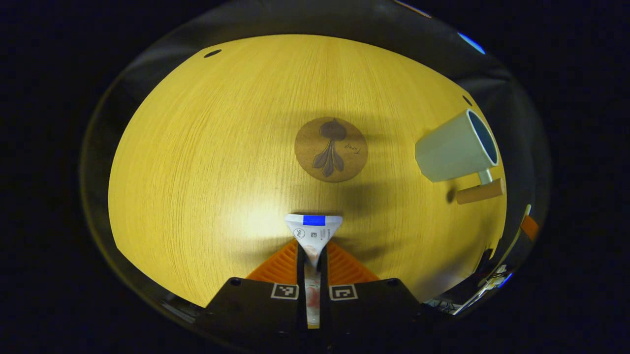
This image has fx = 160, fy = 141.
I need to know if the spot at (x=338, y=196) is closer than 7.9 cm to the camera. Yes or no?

no

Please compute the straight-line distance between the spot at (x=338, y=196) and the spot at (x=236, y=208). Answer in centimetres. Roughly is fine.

Roughly 11 cm in a straight line.

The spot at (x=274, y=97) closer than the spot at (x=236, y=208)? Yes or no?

no

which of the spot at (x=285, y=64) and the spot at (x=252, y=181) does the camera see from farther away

The farther one is the spot at (x=285, y=64).

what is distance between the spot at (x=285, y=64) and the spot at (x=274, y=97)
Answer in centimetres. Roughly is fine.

~11 cm

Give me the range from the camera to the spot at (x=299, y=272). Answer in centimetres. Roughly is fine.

It's 9 cm away.

